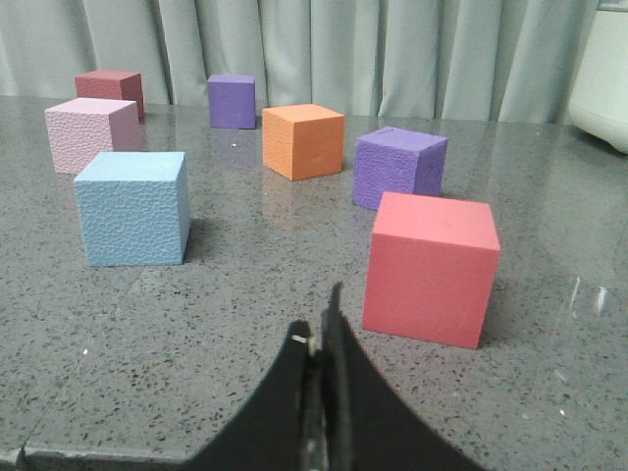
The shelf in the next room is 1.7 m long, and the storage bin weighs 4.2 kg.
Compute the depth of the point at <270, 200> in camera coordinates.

~43 cm

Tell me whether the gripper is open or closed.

The gripper looks closed.

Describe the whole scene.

Seven cubes in red, pink, light blue, orange and purple sit on a speckled grey surface. Behind them is a pale panelled wall, and part of a rounded white object shows at the upper right. The dark gripper reaches in from the bottom.

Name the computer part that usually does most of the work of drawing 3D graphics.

The graphics processor (GPU)

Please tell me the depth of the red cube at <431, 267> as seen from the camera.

~24 cm

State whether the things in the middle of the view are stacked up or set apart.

They are set apart, with none stacked on another.

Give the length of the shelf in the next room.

1.7 m

